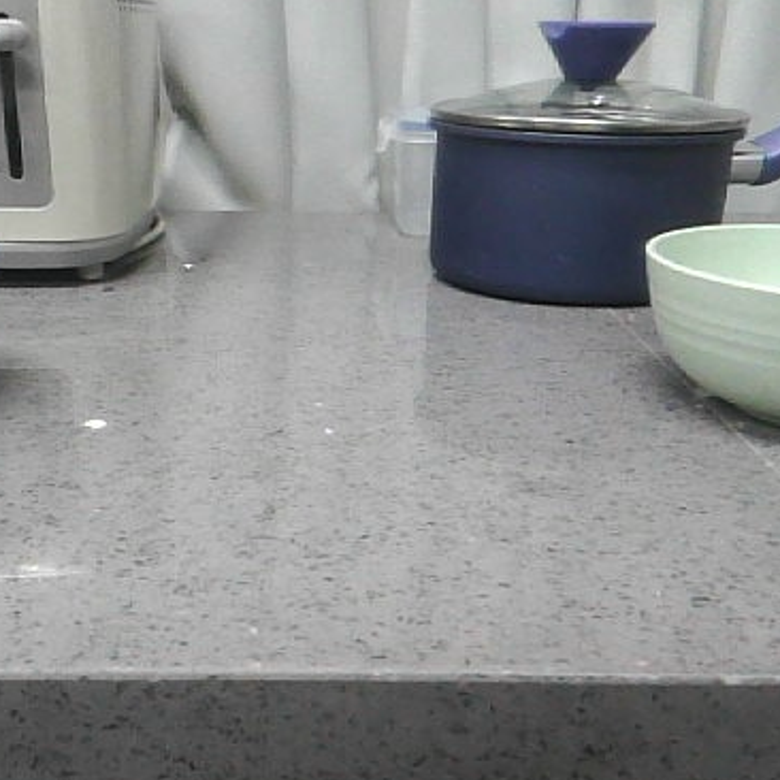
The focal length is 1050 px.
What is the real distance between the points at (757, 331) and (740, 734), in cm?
15.7
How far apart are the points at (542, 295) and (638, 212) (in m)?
0.06
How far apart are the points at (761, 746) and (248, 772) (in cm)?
12.3
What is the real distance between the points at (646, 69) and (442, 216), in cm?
35.4
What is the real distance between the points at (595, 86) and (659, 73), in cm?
29.8
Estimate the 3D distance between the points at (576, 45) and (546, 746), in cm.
43.3
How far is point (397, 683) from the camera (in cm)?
24.4
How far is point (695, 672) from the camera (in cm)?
24.5
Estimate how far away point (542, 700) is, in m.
0.25
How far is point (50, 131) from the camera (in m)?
0.55
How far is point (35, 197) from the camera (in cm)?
55.8
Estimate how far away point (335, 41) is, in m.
0.78
